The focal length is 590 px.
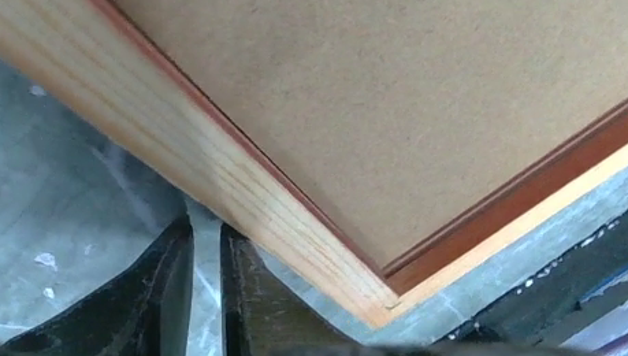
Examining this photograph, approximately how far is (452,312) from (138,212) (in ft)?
0.608

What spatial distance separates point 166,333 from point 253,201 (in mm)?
40

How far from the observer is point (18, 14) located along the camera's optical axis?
0.247 feet

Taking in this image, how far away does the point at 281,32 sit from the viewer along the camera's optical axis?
0.110 metres

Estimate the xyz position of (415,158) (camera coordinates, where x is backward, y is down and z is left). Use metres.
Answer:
(-0.159, -0.005, -0.026)

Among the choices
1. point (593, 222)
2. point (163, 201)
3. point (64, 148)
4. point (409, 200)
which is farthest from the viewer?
point (593, 222)

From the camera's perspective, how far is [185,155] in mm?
108

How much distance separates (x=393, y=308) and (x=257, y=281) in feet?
0.345

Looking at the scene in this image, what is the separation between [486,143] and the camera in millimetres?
169

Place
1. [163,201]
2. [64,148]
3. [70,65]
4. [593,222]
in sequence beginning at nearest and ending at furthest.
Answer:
[70,65], [64,148], [163,201], [593,222]

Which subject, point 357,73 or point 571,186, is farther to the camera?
point 571,186

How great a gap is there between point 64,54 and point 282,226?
6.9 cm

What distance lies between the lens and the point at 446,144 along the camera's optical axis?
161 millimetres

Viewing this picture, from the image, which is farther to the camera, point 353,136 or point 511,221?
point 511,221

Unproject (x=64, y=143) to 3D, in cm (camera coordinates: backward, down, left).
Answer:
(-11.1, -0.7, 4.9)

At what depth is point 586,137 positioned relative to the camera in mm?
190

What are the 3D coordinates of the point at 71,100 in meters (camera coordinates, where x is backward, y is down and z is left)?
(-0.088, -0.012, 0.038)

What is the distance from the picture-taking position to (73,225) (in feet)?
0.421

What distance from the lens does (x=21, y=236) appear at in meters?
0.123

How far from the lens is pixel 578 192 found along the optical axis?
19.6cm

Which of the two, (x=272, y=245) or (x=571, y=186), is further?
(x=571, y=186)

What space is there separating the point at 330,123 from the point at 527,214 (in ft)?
0.284

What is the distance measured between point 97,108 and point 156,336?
0.122 feet
